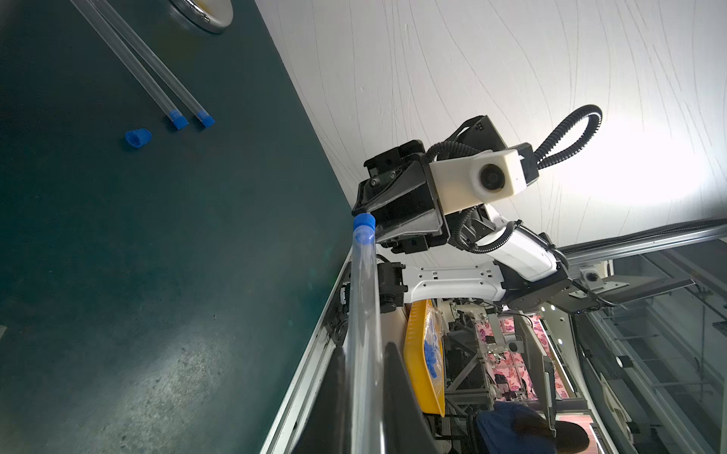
- What is the direct line distance between the loose stopper near (137, 139) and the spot at (569, 87)?
- About 82.0 cm.
- Which is more close to camera, the spot at (243, 292) or the loose stopper near (137, 139)?
- The loose stopper near (137, 139).
- What's the distance to the spot at (660, 194) from the camera position?
- About 63.5 cm.
- In this picture, how far from the camera is the spot at (569, 87)?
- About 59.0 cm.
- Give me the depth of the spot at (629, 157).
- About 61.5 cm.
